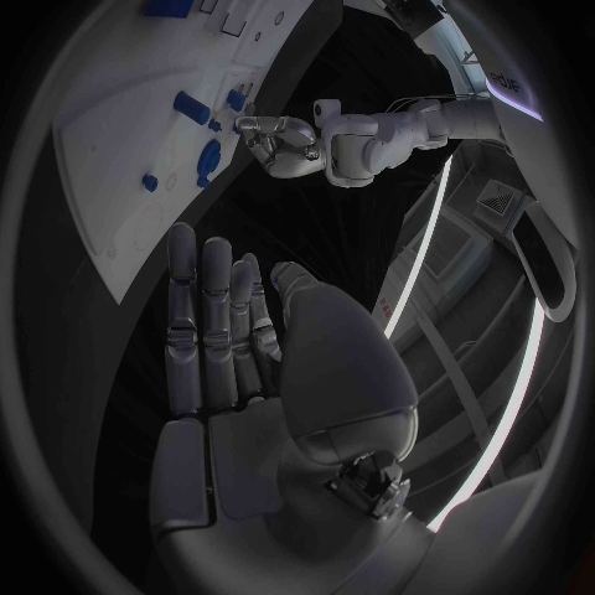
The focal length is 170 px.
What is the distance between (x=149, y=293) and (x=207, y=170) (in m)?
0.24

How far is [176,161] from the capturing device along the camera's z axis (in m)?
0.16

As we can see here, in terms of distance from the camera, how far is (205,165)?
0.777ft

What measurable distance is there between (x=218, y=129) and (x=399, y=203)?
1.26 meters

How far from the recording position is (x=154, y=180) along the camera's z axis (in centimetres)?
11.8

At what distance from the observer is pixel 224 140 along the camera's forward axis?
10.78 inches

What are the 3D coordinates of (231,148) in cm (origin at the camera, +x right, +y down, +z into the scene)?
(-14.7, -28.8, 32.5)

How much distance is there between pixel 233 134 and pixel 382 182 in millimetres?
964

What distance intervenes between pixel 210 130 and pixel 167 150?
0.12 meters

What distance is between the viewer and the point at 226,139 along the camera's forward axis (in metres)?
0.28

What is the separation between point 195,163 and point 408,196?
1382 millimetres

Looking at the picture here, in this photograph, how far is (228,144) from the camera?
300mm

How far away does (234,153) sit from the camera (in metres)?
0.37

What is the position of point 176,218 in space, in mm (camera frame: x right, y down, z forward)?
(-224, -123, 265)

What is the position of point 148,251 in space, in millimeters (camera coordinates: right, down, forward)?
(-233, -61, 207)

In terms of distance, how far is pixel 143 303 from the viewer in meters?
0.26

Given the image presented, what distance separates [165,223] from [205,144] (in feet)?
0.42

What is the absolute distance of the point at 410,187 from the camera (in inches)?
38.35
